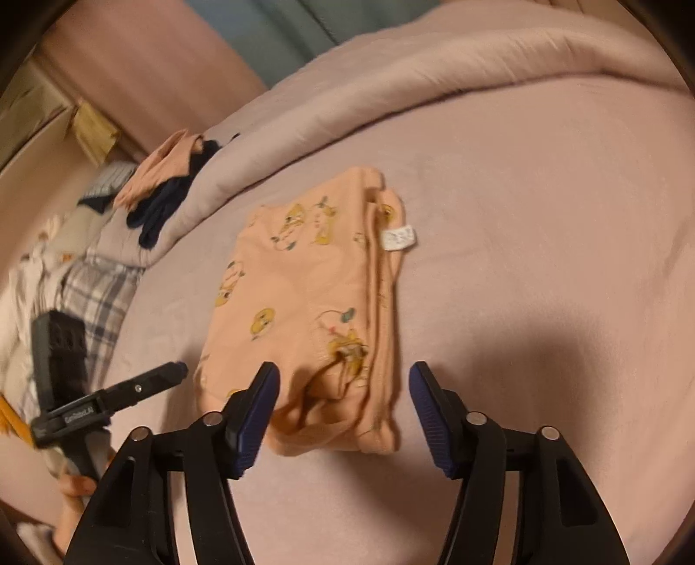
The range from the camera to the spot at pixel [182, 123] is 93 cm.
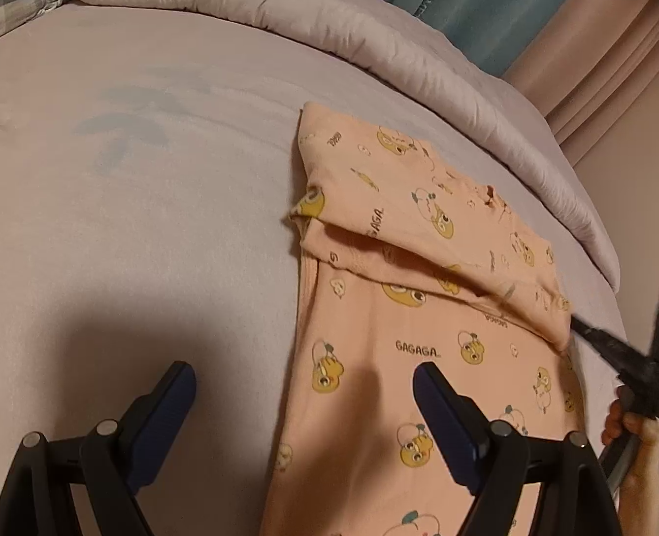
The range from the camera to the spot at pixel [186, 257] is 13 cm.
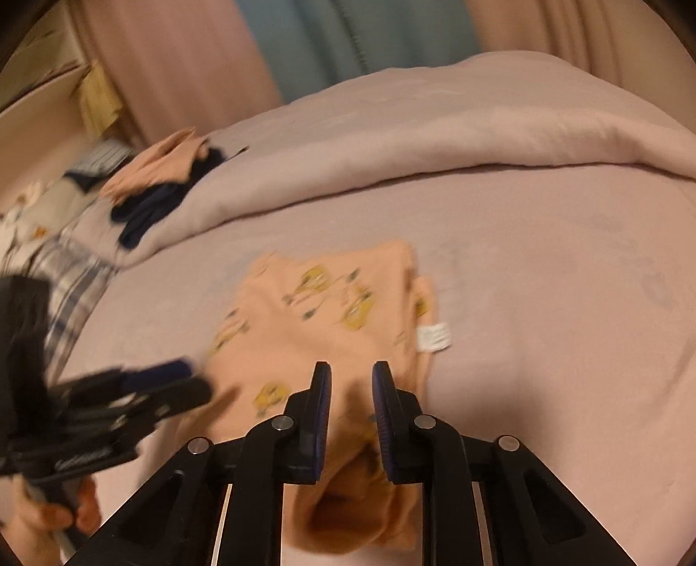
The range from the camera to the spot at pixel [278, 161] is 39 cm.
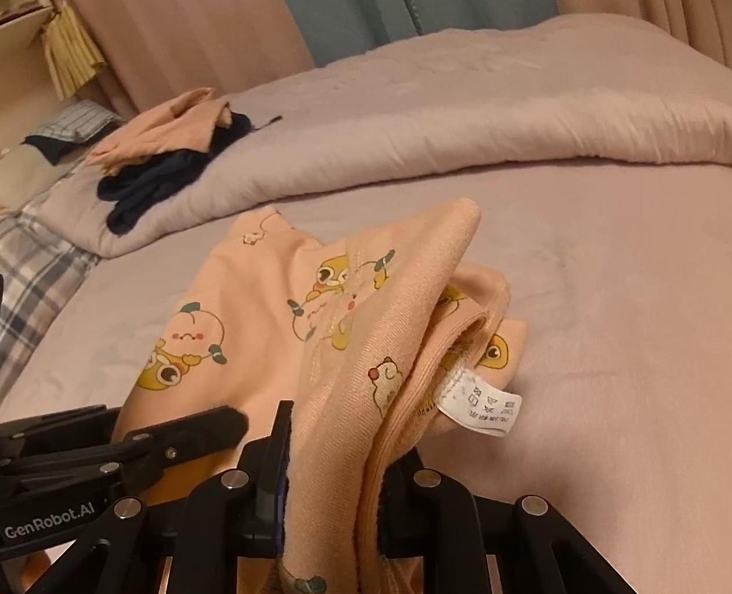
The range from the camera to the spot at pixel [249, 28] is 89 cm.
